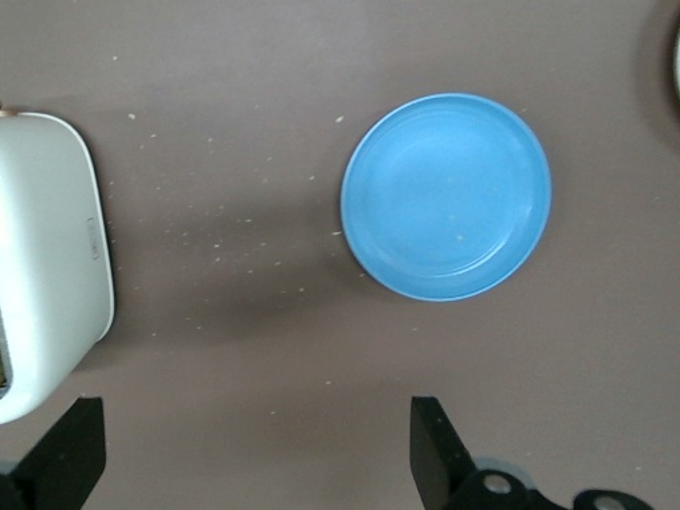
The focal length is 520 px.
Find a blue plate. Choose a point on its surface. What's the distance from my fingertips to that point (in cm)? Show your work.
Where the fingertips would meet: at (258, 407), depth: about 16.4 cm
Blue plate: at (445, 192), depth: about 50.6 cm
Forward = object depth - fingertip depth = 50.6 - 16.4 = 34.2 cm
Right of the fingertips: about 16.1 cm
Down from the fingertips: about -8.0 cm
Total distance = sqrt(forward^2 + right^2 + down^2) = sqrt(34.2^2 + 16.1^2 + (-8.0)^2) = 38.6 cm
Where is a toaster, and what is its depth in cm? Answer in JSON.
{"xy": [6, 175], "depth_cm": 34.5}
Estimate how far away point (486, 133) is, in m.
0.492
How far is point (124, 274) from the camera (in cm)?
52.2
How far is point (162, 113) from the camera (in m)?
0.492
